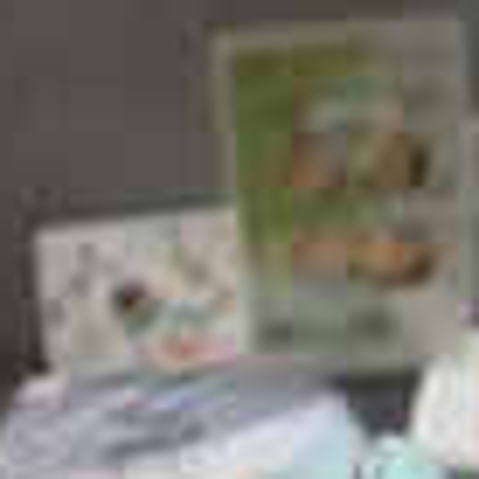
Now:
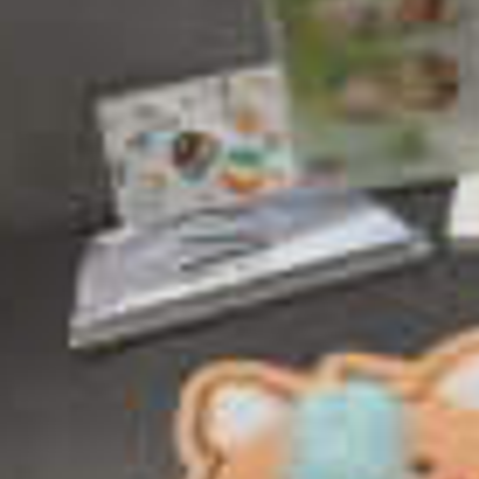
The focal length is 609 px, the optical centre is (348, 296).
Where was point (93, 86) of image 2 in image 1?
[40, 208]
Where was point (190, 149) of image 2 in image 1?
[132, 301]
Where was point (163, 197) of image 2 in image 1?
[98, 351]
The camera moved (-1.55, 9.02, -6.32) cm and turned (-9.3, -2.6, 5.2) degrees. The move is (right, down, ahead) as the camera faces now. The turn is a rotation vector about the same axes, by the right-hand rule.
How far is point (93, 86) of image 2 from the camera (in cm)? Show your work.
Same point in image 1: (40, 208)
Lens distortion: too large to triangulate
Estimated depth ≈ 65.5 cm
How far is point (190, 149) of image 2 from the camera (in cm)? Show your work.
Same point in image 1: (132, 301)
Lens distortion: too large to triangulate
Estimated depth ≈ 65.0 cm
